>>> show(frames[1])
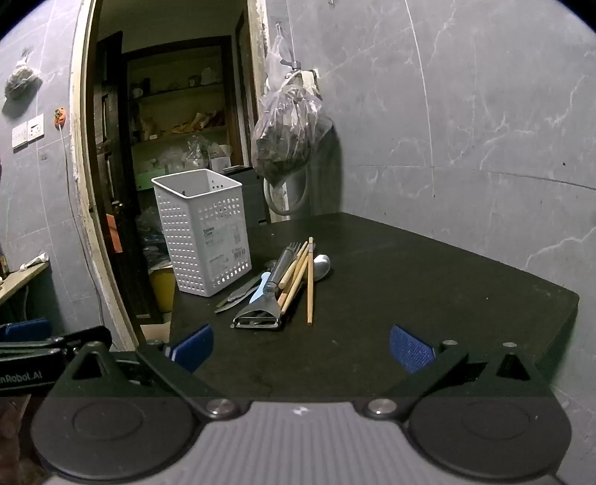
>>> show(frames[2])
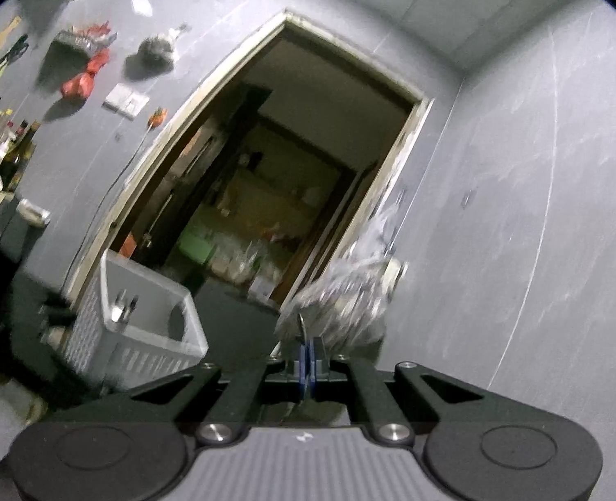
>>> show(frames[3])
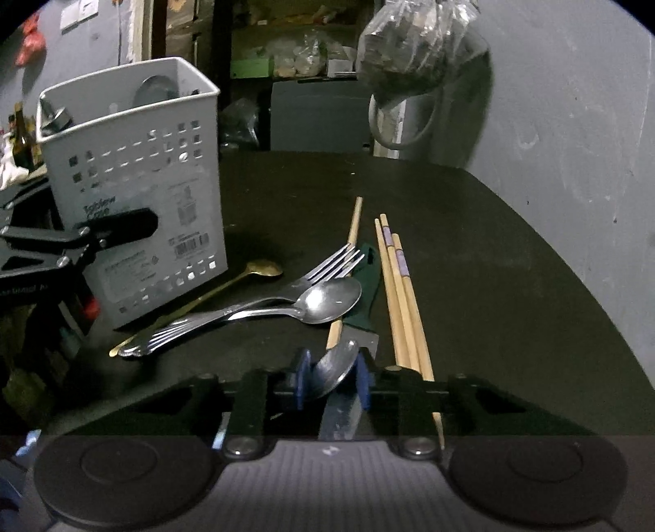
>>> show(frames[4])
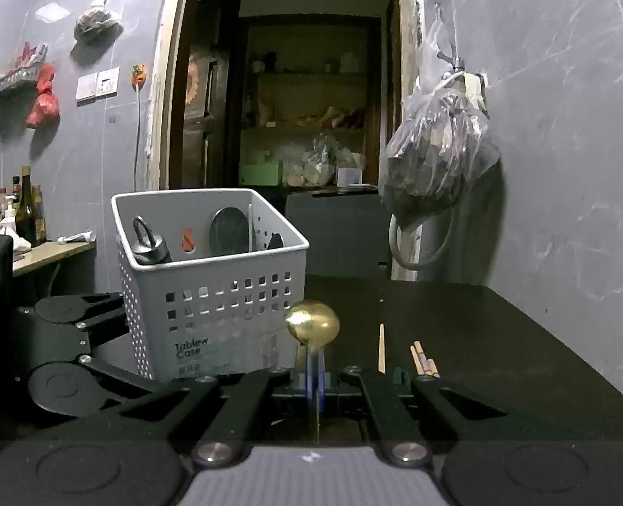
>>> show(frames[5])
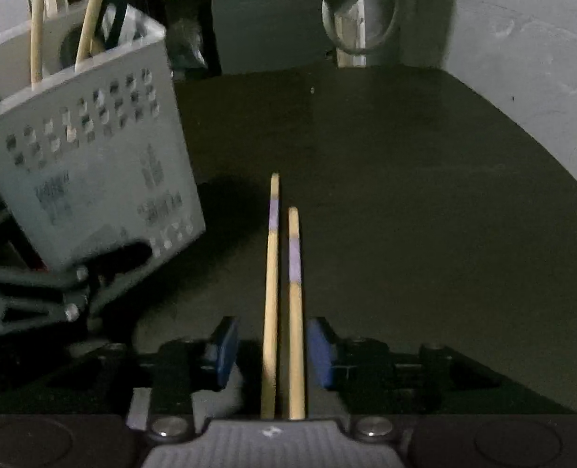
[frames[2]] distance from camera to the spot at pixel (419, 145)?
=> approximately 1095 mm
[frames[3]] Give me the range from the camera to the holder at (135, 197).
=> approximately 144 mm
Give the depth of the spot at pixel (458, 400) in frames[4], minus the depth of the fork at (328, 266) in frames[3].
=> -163 mm
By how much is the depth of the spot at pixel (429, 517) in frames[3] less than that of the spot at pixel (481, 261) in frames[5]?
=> 172 mm
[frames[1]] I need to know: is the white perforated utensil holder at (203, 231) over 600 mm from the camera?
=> no
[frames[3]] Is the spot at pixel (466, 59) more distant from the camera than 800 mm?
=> no
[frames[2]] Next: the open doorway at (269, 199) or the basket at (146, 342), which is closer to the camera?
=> the basket
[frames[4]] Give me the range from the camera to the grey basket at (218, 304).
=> approximately 186 mm
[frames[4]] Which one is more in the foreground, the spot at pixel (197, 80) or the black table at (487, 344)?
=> the black table at (487, 344)
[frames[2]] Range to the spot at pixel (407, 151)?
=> approximately 1082 mm
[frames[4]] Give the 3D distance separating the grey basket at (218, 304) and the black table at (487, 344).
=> approximately 343 mm
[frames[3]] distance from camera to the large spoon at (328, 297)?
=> approximately 197 mm
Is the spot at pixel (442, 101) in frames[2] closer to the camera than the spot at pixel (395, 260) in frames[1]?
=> no
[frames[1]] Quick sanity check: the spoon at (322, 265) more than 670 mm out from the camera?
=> no
